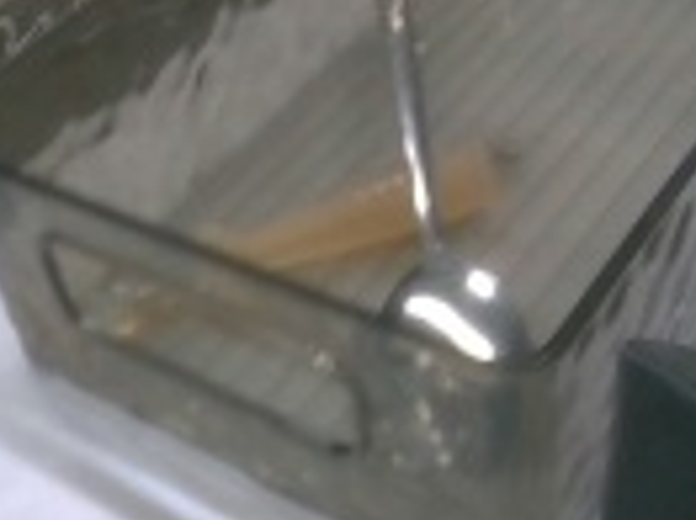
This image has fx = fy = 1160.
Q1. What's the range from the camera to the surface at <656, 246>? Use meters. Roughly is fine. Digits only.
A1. 0.22

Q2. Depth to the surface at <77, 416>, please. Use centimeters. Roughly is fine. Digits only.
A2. 29

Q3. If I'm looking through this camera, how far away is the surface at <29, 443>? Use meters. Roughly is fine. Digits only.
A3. 0.28

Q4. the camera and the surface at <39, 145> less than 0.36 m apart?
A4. Yes.

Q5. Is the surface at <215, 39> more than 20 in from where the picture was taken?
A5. No.

